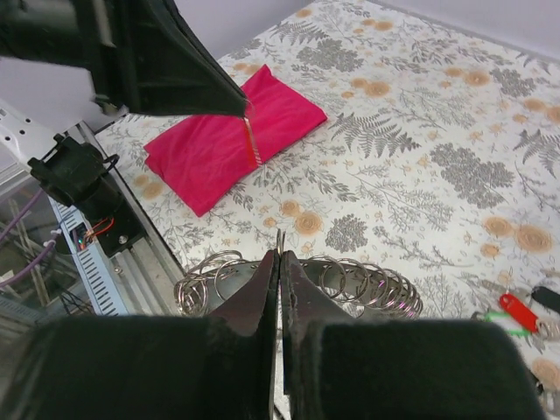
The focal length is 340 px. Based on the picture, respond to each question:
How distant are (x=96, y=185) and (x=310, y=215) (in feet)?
1.101

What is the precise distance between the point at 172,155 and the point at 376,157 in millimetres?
354

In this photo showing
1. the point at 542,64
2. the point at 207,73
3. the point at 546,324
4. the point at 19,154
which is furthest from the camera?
the point at 542,64

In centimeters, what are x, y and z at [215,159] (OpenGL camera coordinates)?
(-11.6, 9.3, -58.8)

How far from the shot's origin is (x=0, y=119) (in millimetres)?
430

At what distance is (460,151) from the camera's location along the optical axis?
1.716ft

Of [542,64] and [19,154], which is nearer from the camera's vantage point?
[19,154]

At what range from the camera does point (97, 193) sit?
0.536 m

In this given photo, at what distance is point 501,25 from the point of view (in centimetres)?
64.8

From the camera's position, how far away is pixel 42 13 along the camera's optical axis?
21.1 centimetres

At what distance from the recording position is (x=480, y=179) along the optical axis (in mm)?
488

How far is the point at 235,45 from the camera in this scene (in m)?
0.887

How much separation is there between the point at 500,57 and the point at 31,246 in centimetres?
93.8

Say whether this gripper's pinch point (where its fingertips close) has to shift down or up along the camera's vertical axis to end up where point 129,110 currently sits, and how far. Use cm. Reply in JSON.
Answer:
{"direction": "up", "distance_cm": 9.4}

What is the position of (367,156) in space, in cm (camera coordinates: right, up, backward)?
(13.6, 9.3, -55.4)

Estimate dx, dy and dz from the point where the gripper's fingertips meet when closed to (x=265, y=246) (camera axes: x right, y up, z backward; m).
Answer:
(-0.025, -0.028, -0.348)

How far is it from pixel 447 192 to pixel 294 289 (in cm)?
45.7

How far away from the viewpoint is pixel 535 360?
355 mm

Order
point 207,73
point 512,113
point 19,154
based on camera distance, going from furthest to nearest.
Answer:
point 512,113 → point 19,154 → point 207,73

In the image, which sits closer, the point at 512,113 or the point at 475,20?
the point at 512,113

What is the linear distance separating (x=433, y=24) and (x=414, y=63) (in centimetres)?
14.2

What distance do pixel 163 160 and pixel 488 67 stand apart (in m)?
0.613

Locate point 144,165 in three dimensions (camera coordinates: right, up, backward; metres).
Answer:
(-0.262, 0.091, -0.648)

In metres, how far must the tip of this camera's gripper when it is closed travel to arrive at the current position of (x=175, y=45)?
0.168

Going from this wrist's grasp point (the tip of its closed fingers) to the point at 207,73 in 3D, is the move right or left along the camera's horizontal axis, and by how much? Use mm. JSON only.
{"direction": "left", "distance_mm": 54}

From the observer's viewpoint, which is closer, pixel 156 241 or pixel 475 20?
pixel 156 241

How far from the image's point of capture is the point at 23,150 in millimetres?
454
